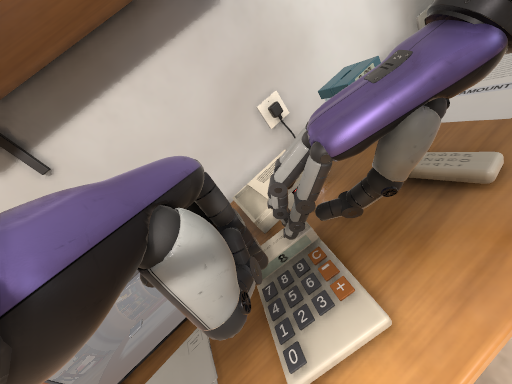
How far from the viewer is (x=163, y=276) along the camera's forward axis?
0.386 ft

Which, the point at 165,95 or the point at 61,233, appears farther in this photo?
the point at 165,95

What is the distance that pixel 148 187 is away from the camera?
123mm

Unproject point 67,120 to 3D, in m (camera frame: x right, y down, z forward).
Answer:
(-0.447, -0.170, 0.485)

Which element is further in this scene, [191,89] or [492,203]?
[191,89]

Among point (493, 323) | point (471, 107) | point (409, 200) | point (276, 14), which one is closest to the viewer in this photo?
point (493, 323)

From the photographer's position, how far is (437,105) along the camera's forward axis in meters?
0.191

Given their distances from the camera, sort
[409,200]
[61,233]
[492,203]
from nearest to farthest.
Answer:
[61,233]
[492,203]
[409,200]

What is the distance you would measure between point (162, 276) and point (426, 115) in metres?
0.255

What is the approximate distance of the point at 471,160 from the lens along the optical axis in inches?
11.05

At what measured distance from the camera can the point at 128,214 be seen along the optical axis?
10.0cm

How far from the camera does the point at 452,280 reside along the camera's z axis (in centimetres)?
22.6

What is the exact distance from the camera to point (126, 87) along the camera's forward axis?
509 mm

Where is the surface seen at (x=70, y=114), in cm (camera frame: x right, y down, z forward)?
(-43.9, -18.3, 48.4)

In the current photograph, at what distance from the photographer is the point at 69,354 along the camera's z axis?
0.078m

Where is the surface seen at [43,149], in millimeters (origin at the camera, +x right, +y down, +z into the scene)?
(-502, -101, 483)

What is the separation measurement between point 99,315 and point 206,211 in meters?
0.147

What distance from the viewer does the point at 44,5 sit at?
1.064ft

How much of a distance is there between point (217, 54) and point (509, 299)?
69.8 cm

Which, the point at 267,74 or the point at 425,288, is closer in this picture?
the point at 425,288

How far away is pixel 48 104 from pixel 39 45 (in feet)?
0.421

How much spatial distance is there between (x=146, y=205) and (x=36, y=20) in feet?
1.552

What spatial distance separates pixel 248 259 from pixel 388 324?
171 mm
